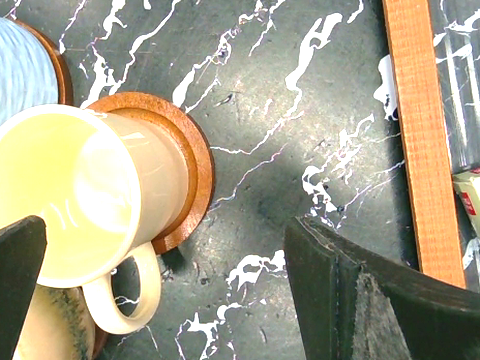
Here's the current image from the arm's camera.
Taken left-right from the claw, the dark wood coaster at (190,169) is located 1.3 centimeters to the right.
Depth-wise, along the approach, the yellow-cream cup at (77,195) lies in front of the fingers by 5.3 centimeters.
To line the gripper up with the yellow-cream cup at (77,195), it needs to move 5.1 centimeters to the left.
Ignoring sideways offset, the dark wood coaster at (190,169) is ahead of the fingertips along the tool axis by 8.8 centimeters.
